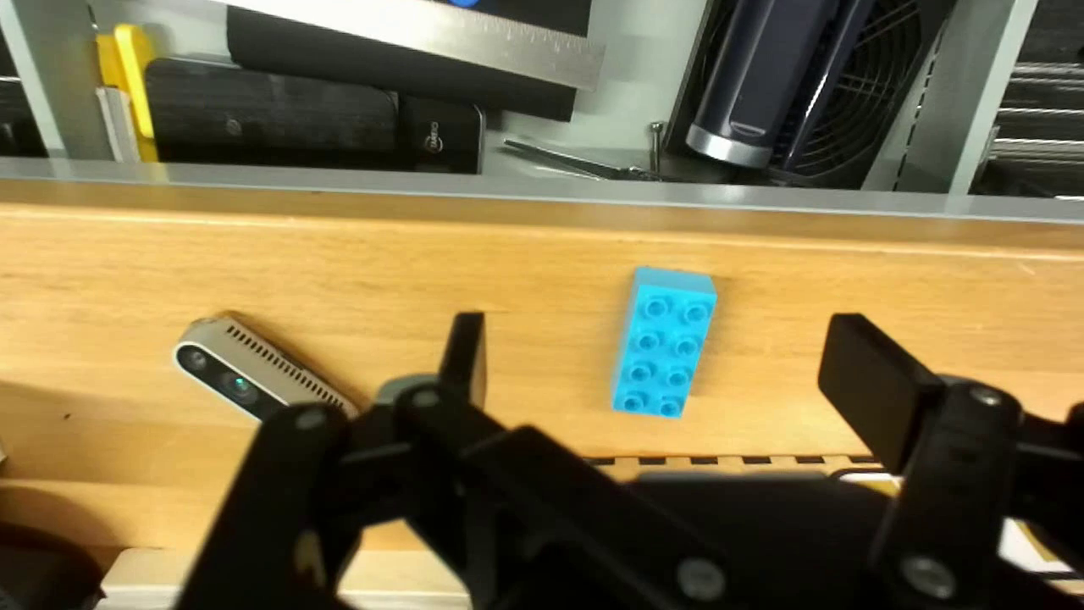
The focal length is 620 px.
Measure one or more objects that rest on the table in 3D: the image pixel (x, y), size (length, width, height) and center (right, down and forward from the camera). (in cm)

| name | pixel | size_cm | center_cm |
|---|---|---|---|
| blue toy brick | [669, 313] | [6.6, 3.3, 2.5] | [5.0, 1.6, 26.8] |

